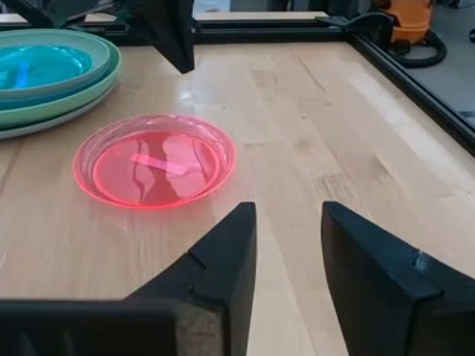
The approach depth from the fingertips to the pink translucent plate at (156,159) is about 29.0 centimetres.
The off-center distance of the pink translucent plate at (156,159) from the gripper centerline is 10.5 centimetres to the left.
